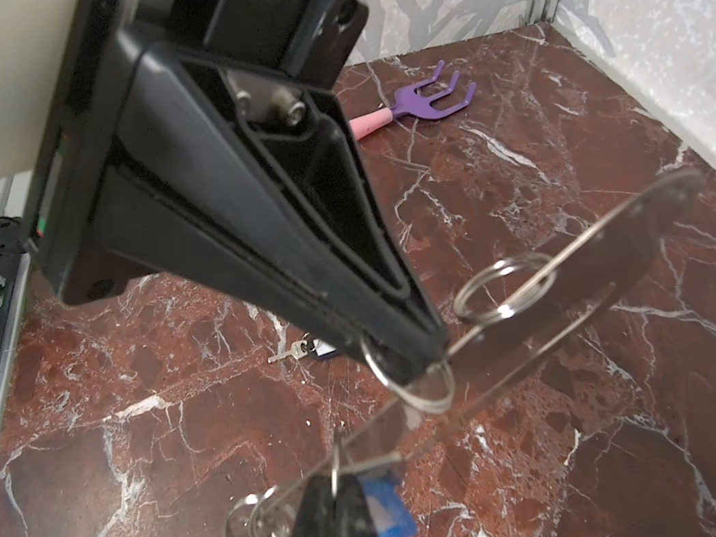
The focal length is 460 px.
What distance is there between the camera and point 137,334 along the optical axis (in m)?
0.405

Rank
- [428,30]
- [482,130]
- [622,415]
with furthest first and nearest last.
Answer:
[428,30] → [482,130] → [622,415]

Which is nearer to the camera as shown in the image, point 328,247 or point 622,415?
point 328,247

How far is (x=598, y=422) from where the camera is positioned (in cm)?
35.9

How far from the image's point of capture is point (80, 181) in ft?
0.332

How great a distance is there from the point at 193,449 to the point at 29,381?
16.4 centimetres

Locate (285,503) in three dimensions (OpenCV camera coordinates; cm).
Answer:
(-3.3, 9.7, 21.2)

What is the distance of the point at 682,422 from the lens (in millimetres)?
359

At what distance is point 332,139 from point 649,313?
38.3cm

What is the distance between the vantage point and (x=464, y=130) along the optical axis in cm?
54.7

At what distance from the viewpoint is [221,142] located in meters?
0.087

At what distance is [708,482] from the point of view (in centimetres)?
33.7

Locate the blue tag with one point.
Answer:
(386,514)

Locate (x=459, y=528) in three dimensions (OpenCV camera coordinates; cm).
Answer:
(6.5, 15.9, 32.2)

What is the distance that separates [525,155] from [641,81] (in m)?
0.214

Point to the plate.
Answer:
(659,207)

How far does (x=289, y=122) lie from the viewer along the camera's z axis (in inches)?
4.70

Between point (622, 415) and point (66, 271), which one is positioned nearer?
point (66, 271)

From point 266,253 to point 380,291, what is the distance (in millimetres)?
26
